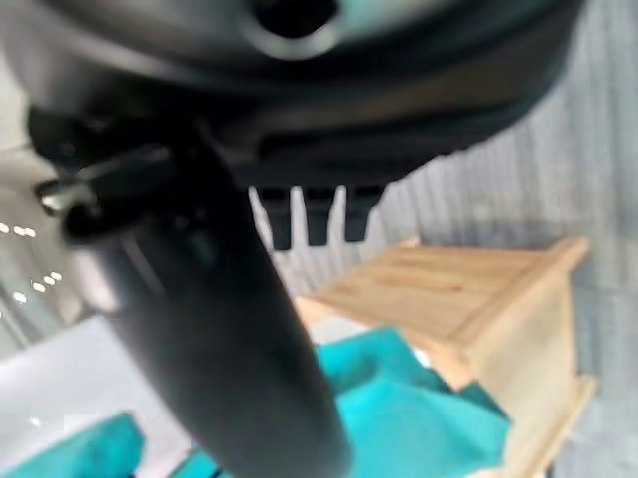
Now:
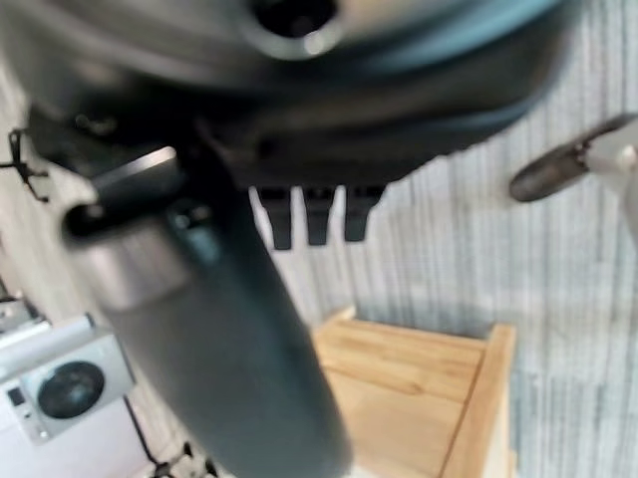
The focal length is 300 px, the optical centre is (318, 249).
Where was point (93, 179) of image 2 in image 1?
on the gripper
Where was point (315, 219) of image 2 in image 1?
on the gripper
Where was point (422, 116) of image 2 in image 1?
on the gripper
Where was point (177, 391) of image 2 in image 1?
on the gripper
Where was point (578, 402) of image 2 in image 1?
out of view
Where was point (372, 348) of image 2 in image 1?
[425, 264]
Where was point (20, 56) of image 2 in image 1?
on the gripper
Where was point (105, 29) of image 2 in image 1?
on the gripper
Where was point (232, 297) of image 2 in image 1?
on the gripper
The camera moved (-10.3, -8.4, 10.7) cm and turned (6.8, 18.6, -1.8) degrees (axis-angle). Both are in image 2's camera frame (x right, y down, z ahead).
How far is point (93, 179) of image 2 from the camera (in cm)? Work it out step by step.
In image 1: it moves with the camera, so can't triangulate
Depth ≈ 5.5 cm
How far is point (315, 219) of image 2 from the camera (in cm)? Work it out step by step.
In image 1: it moves with the camera, so can't triangulate
Depth ≈ 19.0 cm
